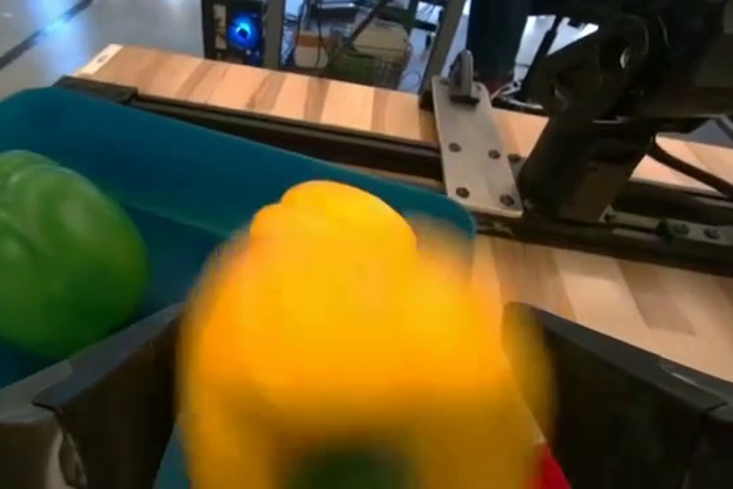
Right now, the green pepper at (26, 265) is 11.9 cm from the gripper tips.
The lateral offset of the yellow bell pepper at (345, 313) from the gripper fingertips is 0.2 cm left.
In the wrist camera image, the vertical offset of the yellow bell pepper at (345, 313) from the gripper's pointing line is 1.1 cm up.
